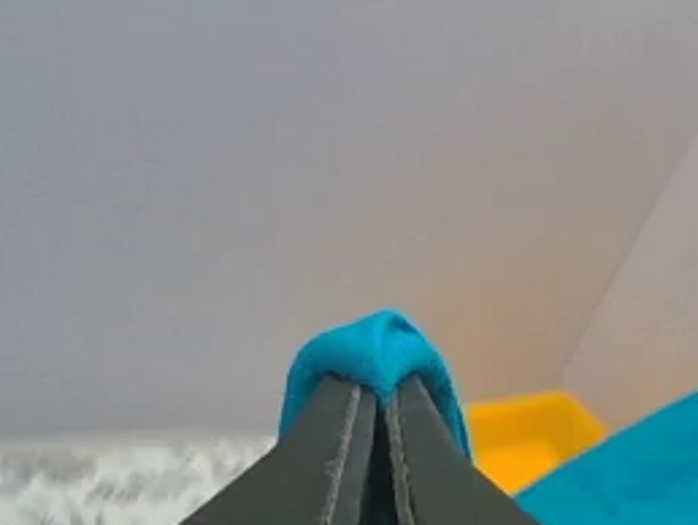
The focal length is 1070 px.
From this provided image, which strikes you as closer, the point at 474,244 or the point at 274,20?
the point at 274,20

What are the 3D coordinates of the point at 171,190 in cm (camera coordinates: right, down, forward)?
(-14.0, -5.7, 84.7)

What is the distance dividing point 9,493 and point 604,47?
2.095 feet

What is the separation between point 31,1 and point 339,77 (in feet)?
0.816

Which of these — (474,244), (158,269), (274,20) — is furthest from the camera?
(474,244)

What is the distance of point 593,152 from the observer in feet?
3.386

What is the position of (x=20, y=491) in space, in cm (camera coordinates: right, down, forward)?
(-26.4, 18.4, 86.1)

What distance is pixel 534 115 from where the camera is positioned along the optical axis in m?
0.967

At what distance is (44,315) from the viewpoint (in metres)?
0.865

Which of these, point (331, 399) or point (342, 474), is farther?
point (331, 399)

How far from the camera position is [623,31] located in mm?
954

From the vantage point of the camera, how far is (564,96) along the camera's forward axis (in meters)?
0.969

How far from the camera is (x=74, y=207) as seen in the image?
32.23 inches

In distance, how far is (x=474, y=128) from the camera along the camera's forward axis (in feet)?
3.106

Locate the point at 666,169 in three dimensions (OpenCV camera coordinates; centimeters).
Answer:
(33.1, -9.7, 109.4)

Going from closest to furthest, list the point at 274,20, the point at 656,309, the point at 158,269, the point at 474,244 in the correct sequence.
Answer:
the point at 274,20, the point at 158,269, the point at 474,244, the point at 656,309

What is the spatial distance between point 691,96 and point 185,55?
1.733 ft

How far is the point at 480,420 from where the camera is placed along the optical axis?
108.3 centimetres

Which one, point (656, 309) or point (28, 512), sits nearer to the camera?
point (28, 512)

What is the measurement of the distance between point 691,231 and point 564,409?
0.234 meters

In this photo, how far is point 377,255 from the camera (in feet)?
3.238

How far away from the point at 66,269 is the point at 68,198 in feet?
0.215

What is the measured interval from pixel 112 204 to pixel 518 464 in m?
0.523
